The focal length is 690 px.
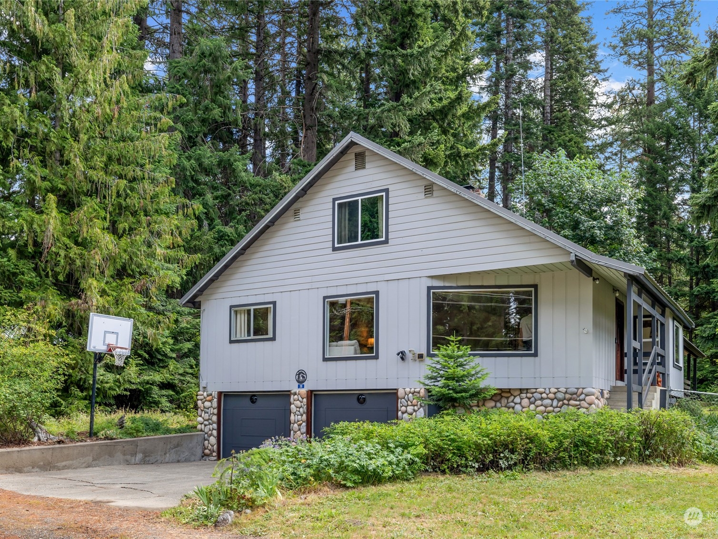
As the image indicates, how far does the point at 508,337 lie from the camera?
12967 mm

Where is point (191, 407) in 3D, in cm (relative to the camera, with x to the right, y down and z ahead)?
(-480, 395, 1993)

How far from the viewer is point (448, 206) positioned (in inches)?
526

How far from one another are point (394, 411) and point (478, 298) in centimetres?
278

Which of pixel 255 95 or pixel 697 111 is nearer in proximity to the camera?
pixel 255 95

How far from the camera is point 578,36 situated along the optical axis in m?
35.7

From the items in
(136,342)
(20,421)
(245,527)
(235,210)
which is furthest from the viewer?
(235,210)

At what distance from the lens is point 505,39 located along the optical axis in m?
35.5

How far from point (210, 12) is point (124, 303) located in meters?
14.9

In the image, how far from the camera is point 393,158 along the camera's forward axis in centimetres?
1383

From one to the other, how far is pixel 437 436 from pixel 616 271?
4.72m

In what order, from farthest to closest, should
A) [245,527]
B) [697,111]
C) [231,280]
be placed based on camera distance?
[697,111] > [231,280] > [245,527]

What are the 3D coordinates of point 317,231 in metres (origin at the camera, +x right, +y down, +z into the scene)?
(-0.90, -0.83, 15.03)

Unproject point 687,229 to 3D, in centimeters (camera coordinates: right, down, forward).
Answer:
(1458, -178, 3045)

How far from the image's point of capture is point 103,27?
18286 millimetres

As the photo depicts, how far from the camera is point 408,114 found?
22814mm

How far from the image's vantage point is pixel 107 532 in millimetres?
6917

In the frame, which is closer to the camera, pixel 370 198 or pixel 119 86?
pixel 370 198

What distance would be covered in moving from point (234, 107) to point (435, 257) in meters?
14.2

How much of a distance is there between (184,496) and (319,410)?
21.2 ft

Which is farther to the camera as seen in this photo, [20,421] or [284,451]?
[20,421]

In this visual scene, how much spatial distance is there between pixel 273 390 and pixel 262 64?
54.4ft

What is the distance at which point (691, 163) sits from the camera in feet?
104
